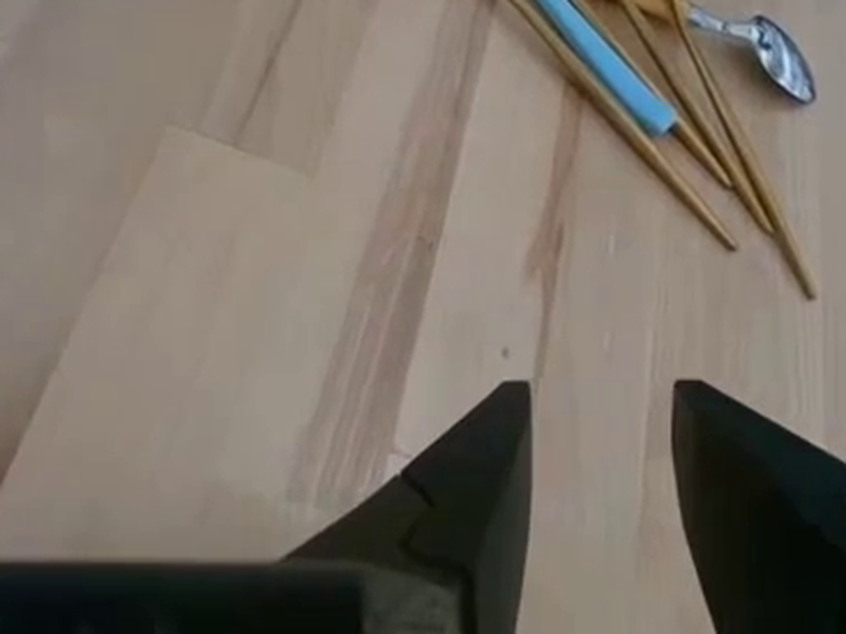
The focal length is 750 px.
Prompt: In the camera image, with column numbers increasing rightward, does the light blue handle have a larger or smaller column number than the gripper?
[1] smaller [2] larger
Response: 2

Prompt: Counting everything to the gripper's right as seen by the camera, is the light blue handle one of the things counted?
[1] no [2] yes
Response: 2

